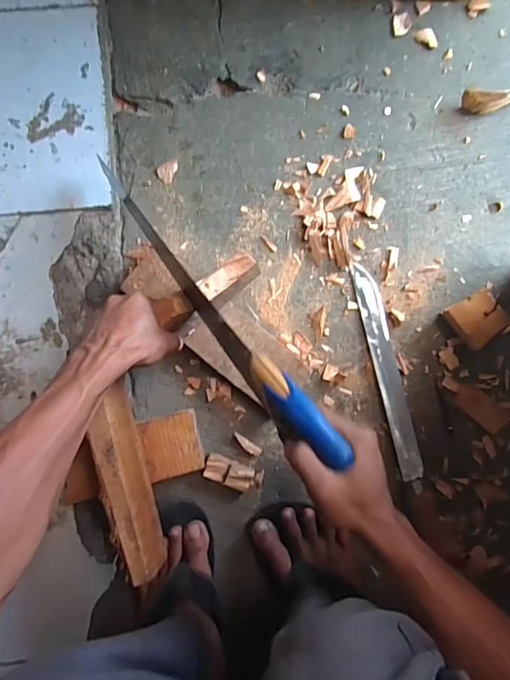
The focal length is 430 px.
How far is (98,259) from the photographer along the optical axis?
0.619 metres

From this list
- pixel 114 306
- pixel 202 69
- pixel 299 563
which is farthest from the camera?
pixel 202 69

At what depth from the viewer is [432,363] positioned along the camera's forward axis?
58.7 cm

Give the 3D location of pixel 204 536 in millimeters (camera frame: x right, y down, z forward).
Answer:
(-64, 255, 578)

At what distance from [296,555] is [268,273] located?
1.221ft

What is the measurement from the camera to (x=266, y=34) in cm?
60.3

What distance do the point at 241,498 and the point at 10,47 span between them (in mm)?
705

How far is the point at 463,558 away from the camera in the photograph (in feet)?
1.779

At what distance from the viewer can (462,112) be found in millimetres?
585

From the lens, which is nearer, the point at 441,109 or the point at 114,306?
the point at 114,306

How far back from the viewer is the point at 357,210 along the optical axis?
1.935ft

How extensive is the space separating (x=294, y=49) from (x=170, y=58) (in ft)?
0.593

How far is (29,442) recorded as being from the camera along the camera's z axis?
1.176 ft

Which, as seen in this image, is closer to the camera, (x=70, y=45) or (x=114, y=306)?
(x=114, y=306)

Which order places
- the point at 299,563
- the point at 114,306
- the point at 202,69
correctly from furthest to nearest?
the point at 202,69
the point at 299,563
the point at 114,306

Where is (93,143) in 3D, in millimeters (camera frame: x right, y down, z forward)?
(-224, -275, 604)

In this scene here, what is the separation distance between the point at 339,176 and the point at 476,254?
0.733 feet

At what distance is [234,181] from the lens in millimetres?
605

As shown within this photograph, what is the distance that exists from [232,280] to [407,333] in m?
0.254

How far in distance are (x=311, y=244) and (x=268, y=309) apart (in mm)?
108

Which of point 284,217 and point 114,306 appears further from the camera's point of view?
point 284,217

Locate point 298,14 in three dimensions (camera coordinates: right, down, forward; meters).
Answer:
(0.064, -0.473, 0.602)

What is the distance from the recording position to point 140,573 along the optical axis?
1.590 ft
